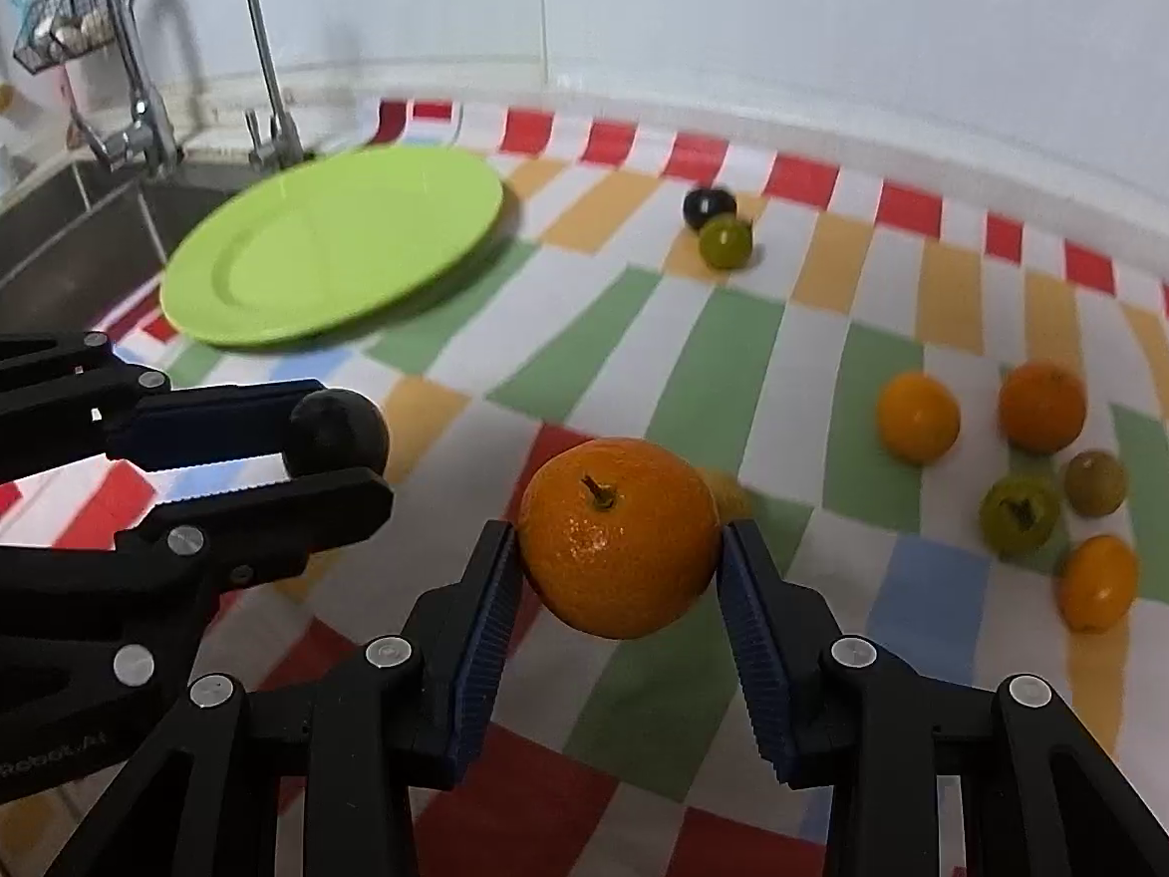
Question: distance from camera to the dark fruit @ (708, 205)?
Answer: about 32.9 centimetres

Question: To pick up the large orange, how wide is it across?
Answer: about 3.7 centimetres

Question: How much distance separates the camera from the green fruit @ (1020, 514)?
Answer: about 17.4 centimetres

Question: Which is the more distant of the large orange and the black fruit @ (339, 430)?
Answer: the black fruit

